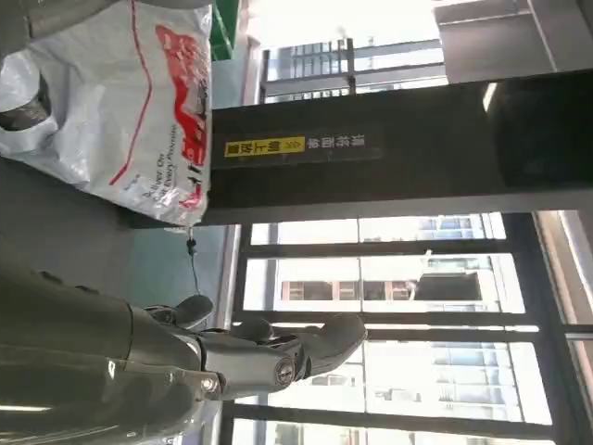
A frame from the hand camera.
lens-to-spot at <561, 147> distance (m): 0.38
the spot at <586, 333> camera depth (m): 2.04
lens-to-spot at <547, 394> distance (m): 1.94
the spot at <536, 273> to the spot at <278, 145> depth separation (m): 1.74
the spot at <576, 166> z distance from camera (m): 0.37
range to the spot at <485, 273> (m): 2.26
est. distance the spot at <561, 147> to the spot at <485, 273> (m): 2.06
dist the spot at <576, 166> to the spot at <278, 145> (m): 0.27
